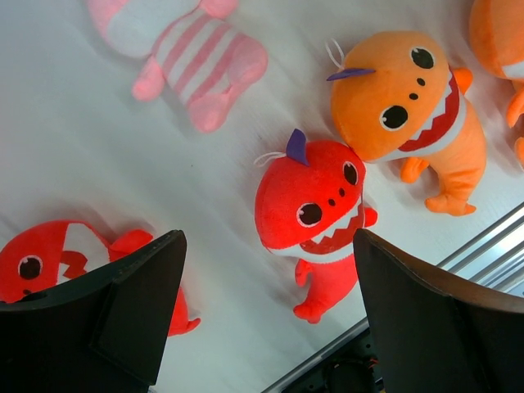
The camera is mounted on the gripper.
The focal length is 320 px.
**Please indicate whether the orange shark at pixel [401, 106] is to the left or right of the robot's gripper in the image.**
Right

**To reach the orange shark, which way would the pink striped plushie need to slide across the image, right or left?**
Right

